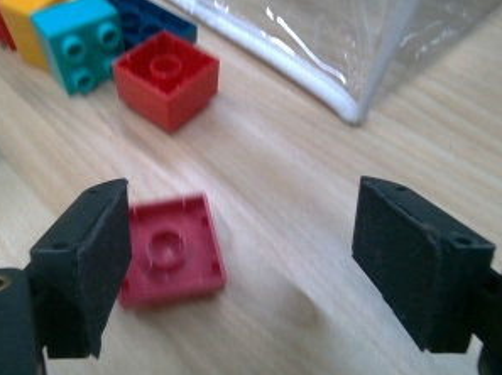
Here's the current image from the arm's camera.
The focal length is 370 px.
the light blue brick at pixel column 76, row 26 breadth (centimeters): 3.4
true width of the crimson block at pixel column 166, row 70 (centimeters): 3.8
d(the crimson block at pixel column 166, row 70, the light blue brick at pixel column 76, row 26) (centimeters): 4.0
